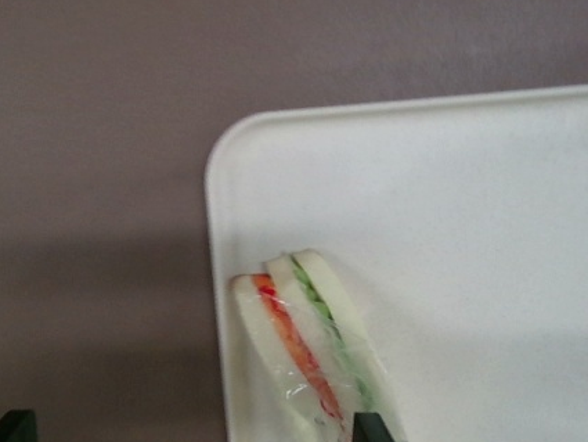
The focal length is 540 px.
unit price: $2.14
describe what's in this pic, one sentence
A triangular sandwich with red and green filling sits in the corner of a white tray on a brownish-grey surface.

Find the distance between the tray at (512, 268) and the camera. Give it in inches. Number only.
11.1

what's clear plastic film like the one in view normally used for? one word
Wrapping

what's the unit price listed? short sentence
The unit price is $2.14.

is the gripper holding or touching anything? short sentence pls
The gripper doesn't appear to be holding anything.

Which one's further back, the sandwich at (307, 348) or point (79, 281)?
point (79, 281)

